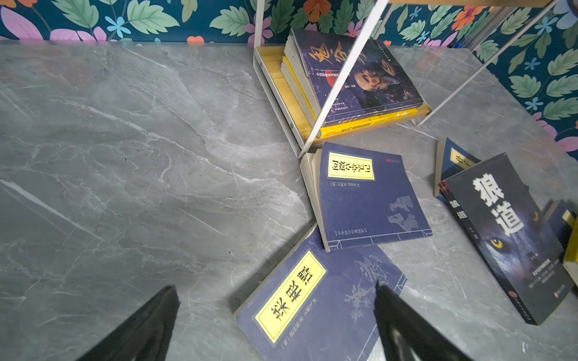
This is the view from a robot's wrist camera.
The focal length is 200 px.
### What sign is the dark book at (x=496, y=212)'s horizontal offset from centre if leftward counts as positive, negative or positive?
Negative

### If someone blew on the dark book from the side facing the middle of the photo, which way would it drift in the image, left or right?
Right

